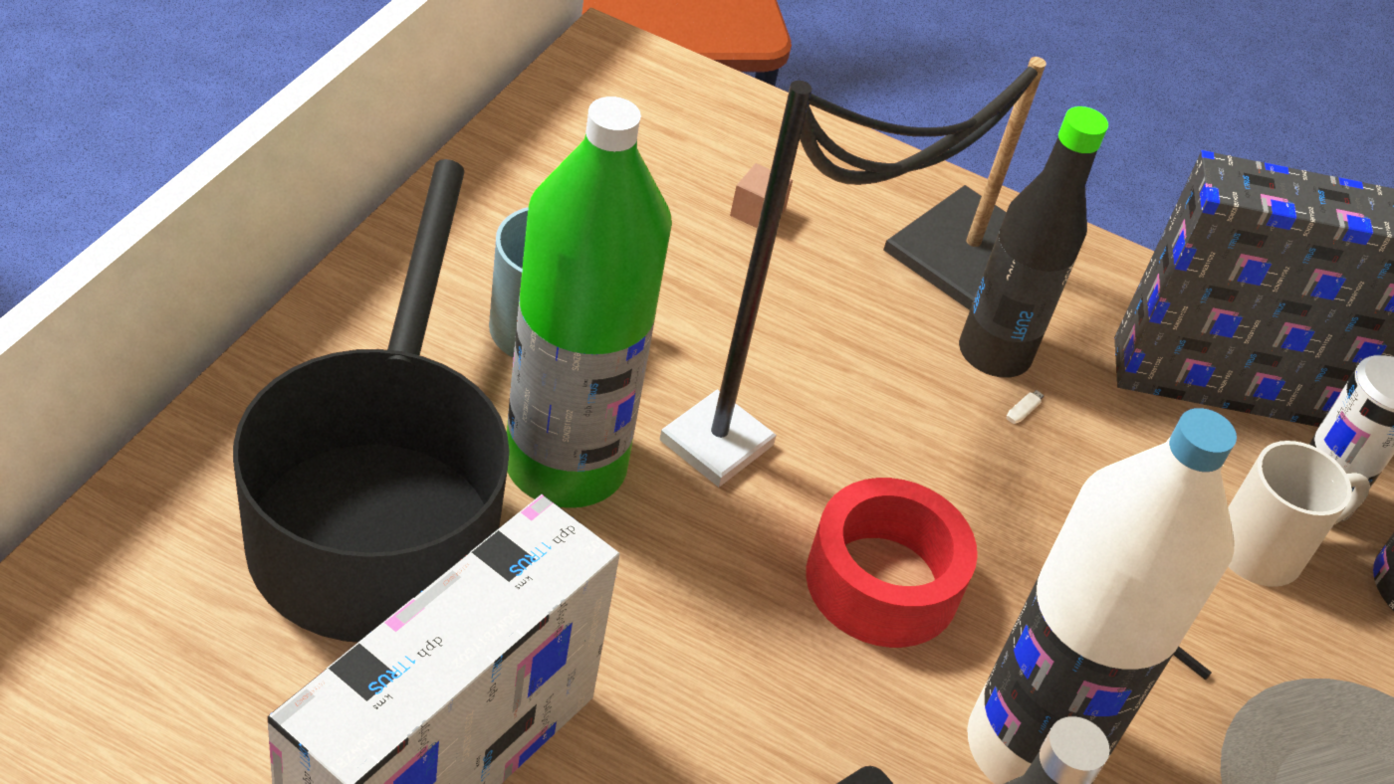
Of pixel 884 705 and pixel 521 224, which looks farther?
pixel 521 224

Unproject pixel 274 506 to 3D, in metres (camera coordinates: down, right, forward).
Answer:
(0.077, -0.282, 1.141)

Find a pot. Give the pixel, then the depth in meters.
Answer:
(370, 464), 1.177 meters

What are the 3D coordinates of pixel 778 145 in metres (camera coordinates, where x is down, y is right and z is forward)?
(-0.149, 0.049, 1.033)

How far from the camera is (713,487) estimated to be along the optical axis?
47.76 inches

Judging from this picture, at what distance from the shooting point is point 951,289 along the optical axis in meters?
1.376

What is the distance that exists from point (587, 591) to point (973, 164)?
196.8 centimetres

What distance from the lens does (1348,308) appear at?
1252 millimetres

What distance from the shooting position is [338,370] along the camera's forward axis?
112.8 cm

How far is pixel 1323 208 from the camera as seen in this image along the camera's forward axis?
1.210 metres

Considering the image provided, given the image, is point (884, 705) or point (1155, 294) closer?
point (884, 705)

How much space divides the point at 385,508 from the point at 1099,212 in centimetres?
186.3

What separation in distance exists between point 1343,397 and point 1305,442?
0.407ft

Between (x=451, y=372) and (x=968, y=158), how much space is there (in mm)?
1830

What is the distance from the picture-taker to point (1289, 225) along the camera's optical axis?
1204mm

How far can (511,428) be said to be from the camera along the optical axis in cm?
116.2

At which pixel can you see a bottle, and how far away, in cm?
[586, 313], 104.2 cm

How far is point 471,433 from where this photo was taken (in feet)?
3.756

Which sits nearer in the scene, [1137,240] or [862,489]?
[862,489]
